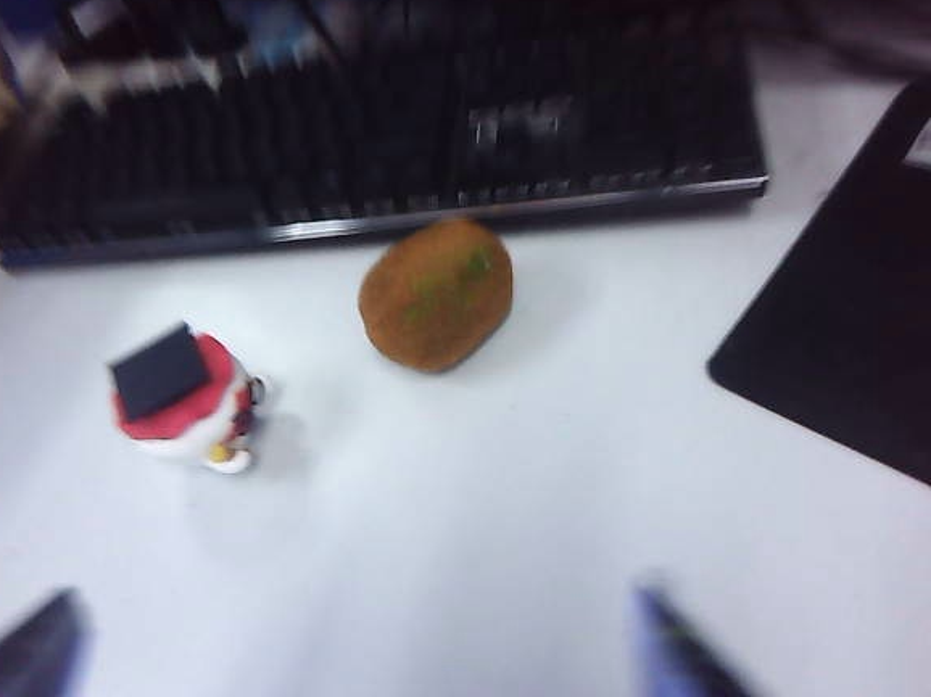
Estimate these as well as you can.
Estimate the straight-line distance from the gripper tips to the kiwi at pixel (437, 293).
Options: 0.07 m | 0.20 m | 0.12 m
0.20 m

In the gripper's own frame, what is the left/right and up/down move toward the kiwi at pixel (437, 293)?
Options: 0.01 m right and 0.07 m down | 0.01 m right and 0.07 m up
0.01 m right and 0.07 m down

